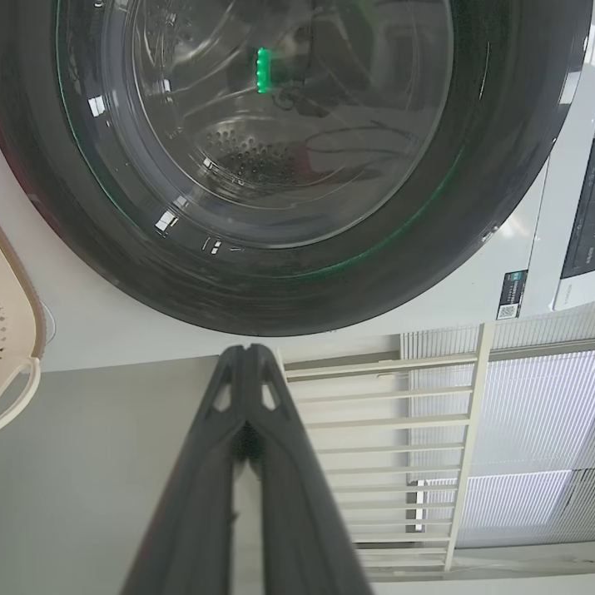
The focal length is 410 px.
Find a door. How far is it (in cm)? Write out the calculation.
Location: (504, 166)
Edge pixels: (14, 168), (540, 168)
Span in the image = 540 − 14 = 526 px
True span ≈ 46.4 cm
Distance from the camera = focal length × true span ÷ span in the image = 410 × 46.4 ÷ 526 = 36.2 cm
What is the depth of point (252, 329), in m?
0.460
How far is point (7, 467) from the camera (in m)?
0.641
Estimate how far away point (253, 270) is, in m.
0.464
